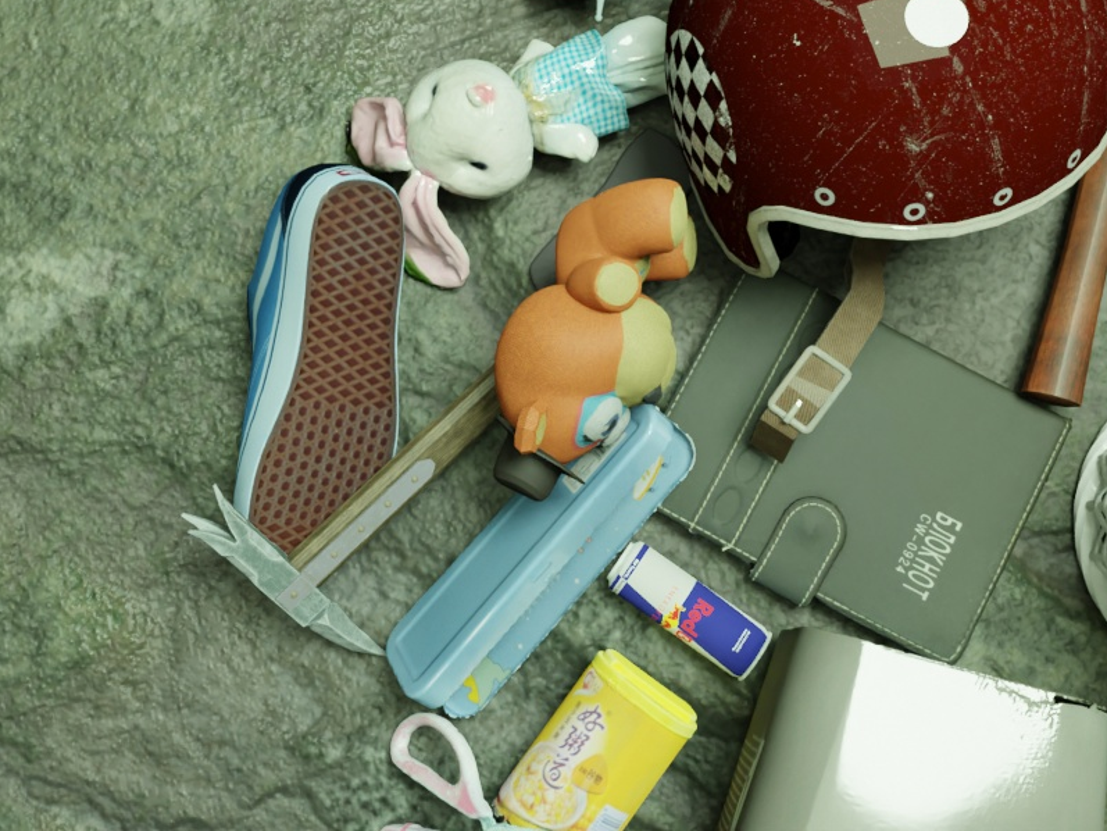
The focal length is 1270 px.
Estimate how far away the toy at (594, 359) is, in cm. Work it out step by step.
Edge pixels: (679, 183), (511, 489)
Physical span ≈ 18.2 cm
Span in pixels = √((679 - 511)² + (489 - 183)²) = 349 px
Depth = focal length · physical span / span in pixels = 1270 · 18.2 / 349 = 66.2 cm
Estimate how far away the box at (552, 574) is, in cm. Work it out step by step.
Edge pixels: (664, 414), (410, 698)
Physical span ≈ 21.5 cm
Span in pixels = √((664 - 410)² + (698 - 414)²) = 381 px
Depth = focal length · physical span / span in pixels = 1270 · 21.5 / 381 = 71.7 cm
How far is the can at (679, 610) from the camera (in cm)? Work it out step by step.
Edge pixels: (616, 559), (761, 658)
Physical span ≈ 9.9 cm
Span in pixels = √((761 - 616)² + (658 - 559)²) = 176 px
Depth = focal length · physical span / span in pixels = 1270 · 9.9 / 176 = 71.4 cm
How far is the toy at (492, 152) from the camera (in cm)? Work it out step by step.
Edge pixels: (354, 151), (666, 25)
Physical span ≈ 19.1 cm
Span in pixels = √((666 - 354)² + (151 - 25)²) = 336 px
Depth = focal length · physical span / span in pixels = 1270 · 19.1 / 336 = 72.2 cm
